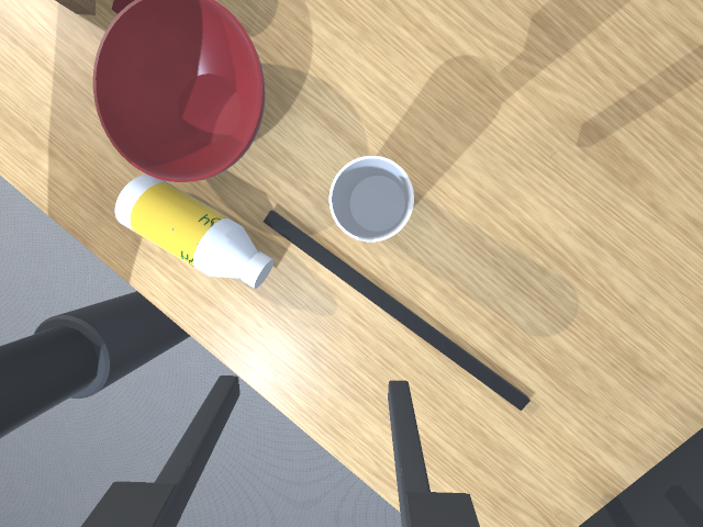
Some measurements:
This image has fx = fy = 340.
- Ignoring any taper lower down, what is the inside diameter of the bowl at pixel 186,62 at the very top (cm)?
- Approximately 13.3 centimeters
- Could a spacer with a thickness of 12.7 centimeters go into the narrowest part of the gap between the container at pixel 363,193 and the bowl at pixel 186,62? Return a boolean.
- False
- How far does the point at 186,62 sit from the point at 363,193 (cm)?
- Approximately 19.2 centimeters
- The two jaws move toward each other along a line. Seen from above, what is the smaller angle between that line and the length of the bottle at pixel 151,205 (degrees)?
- Approximately 29°
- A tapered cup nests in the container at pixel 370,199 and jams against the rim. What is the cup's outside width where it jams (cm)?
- Approximately 4.9 centimeters
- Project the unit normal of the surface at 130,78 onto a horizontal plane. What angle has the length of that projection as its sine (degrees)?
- Approximately 54°
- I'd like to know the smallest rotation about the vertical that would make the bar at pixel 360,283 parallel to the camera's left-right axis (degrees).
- Approximately 36°
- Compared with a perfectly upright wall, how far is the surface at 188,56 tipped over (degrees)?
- Approximately 50°
